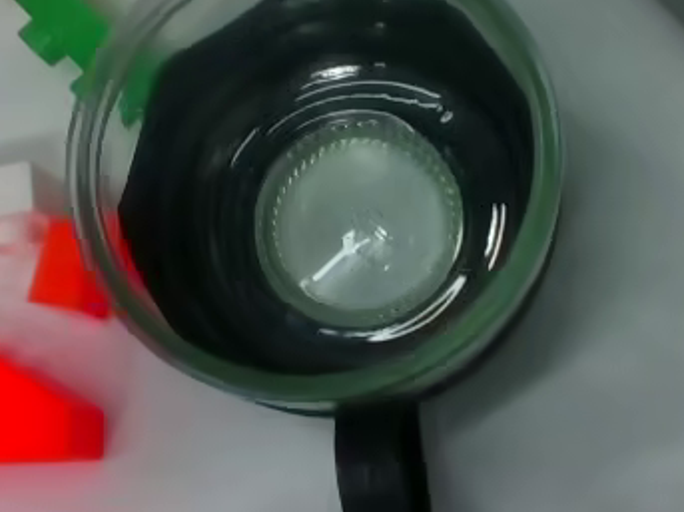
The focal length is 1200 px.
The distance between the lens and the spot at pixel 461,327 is 18.8 cm.
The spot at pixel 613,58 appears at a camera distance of 22.2 cm.
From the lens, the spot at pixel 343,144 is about 22.3 cm away.
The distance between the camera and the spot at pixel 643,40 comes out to 22.2 cm.
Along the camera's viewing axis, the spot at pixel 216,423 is 22.2 cm out.
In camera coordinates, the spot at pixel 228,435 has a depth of 22.1 cm.
